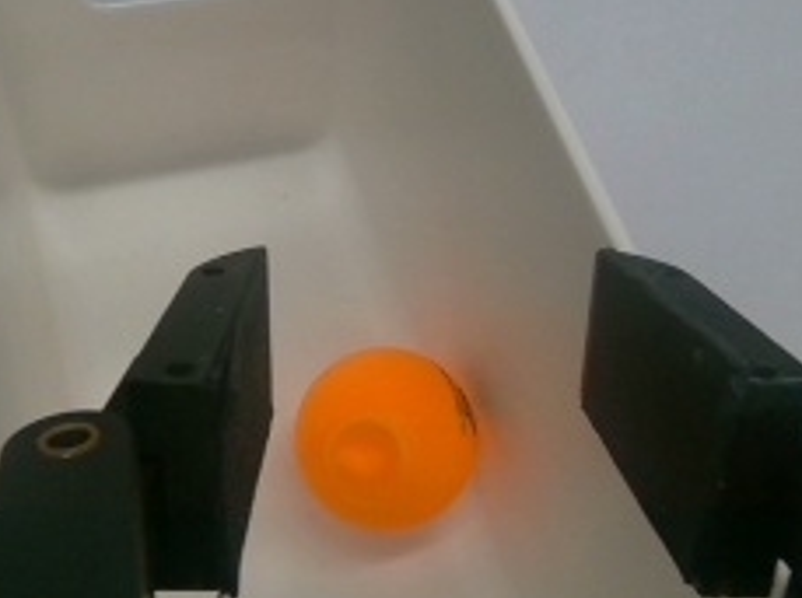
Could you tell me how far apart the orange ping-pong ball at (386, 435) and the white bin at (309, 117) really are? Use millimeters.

99 millimeters

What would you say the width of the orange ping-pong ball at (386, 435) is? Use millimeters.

40 millimeters

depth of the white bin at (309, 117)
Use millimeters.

216 millimeters

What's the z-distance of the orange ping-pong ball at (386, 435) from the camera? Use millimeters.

164 millimeters

